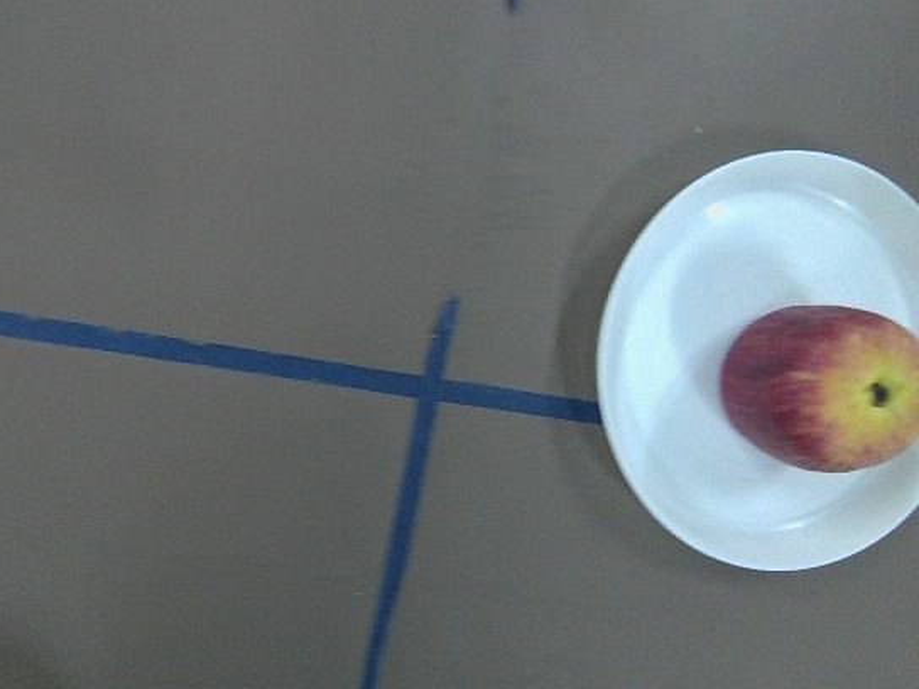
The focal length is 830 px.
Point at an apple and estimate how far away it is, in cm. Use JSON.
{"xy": [820, 380], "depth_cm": 35.3}
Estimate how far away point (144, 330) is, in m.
0.348
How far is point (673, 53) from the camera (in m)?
0.389
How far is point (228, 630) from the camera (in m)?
0.349
